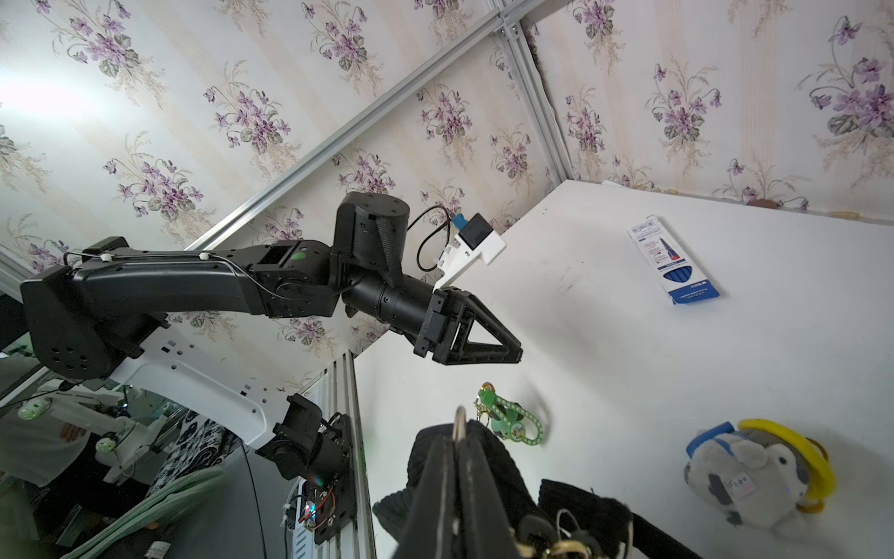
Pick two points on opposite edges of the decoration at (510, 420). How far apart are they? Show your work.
True size ≈ 9.6 cm
Endpoints: (477, 398), (541, 442)
Size in pixels = √((541 − 477)² + (442 − 398)²) = 78 px
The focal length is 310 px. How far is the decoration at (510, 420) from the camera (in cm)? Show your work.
Distance = focal length × true size / size in pixels = 310 × 9.6 / 78 = 38.2 cm
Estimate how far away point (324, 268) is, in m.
0.33
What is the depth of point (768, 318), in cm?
34.7
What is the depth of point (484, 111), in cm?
75.0
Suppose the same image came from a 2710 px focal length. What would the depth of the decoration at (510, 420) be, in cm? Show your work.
Distance = focal length × true size / size in pixels = 2710 × 9.6 / 78 = 333.5 cm
